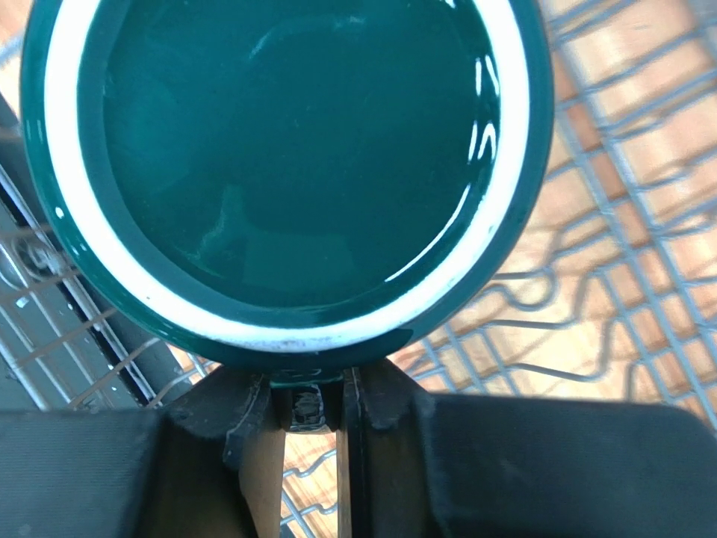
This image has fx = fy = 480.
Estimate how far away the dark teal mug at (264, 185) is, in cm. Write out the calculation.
Real span: about 8.8 cm
Edges: (36, 185), (539, 185)
Span in the image = 539 - 36 = 503 px
Distance from the camera = focal length * real span / span in the image = 480 * 8.8 / 503 = 8.4 cm
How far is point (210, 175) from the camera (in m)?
0.09
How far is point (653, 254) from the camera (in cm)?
25.7
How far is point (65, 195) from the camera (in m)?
0.08
